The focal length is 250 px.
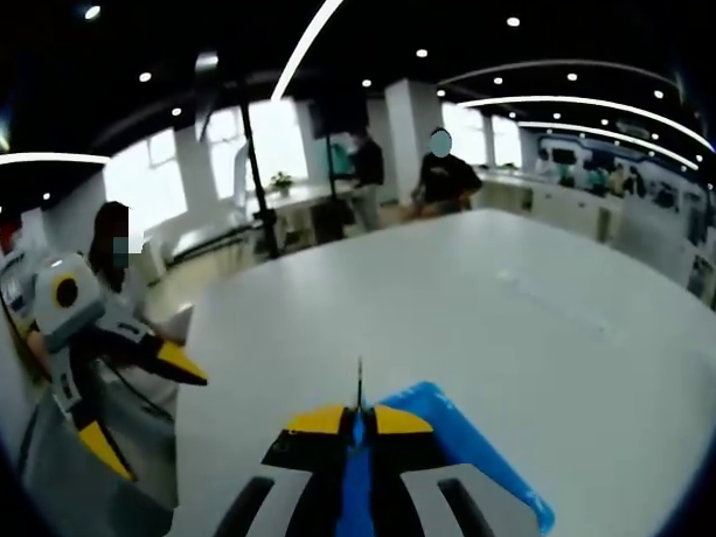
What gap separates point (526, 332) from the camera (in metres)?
0.289

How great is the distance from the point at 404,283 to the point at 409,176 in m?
3.565

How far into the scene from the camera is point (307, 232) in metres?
2.656

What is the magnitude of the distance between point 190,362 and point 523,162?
7038mm

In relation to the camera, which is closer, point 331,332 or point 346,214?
point 331,332

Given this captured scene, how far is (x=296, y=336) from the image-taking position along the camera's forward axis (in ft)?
1.164

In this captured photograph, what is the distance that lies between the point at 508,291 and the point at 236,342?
1.573ft

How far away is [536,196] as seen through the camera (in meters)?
1.977

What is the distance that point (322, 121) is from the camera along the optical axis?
5.079ft

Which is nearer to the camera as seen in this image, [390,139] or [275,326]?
[275,326]

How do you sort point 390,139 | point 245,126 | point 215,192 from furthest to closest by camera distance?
point 390,139
point 215,192
point 245,126

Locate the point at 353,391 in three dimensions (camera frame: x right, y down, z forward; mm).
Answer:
(-5, 137, 252)

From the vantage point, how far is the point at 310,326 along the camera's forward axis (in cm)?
37.6

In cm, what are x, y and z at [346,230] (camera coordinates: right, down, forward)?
(-11.3, -37.0, 239.5)

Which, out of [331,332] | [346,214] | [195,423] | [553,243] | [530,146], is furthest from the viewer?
[530,146]

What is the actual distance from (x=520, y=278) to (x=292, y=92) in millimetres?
4291

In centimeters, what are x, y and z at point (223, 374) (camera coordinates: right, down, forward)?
(-18.8, 14.4, 28.6)

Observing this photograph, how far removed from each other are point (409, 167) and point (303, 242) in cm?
211.7

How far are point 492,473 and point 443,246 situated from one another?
1.845 ft

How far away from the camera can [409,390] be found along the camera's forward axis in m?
0.186

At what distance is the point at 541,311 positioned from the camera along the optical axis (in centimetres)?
32.4

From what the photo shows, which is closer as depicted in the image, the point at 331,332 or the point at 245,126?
the point at 331,332

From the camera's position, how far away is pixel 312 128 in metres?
1.733
